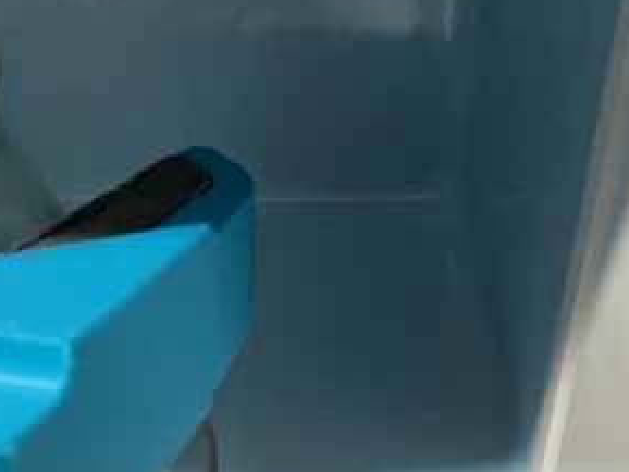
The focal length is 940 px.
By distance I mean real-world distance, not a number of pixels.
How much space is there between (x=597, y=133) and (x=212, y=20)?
0.152 meters

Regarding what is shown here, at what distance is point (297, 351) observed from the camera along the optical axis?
261mm

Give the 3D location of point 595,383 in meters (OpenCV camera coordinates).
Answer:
(0.050, 0.026, 0.162)

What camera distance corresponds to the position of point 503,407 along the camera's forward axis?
0.231m

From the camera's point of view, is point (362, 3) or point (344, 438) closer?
point (344, 438)

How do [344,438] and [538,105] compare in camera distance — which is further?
[344,438]

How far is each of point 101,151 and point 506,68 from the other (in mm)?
136

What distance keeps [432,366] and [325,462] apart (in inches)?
1.67

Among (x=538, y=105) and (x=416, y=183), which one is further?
(x=416, y=183)

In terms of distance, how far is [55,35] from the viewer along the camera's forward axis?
0.286m

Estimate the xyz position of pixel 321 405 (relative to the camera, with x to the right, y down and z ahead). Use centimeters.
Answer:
(0.2, 4.4, 24.4)

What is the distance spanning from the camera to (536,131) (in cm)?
20.4

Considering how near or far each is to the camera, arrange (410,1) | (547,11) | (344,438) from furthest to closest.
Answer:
(410,1) → (344,438) → (547,11)

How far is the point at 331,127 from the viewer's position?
304 mm

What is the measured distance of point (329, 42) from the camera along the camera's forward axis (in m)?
0.287

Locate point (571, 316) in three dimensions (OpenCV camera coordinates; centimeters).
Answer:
(4.9, 1.5, 17.6)

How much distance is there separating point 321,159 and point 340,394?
3.65 inches

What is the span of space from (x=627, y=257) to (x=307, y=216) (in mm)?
177

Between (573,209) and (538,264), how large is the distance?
0.029m

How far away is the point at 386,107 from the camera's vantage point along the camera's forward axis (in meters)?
0.299

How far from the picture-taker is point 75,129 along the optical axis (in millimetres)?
305

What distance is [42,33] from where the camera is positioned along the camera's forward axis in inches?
11.28

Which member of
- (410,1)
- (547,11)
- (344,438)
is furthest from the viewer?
(410,1)
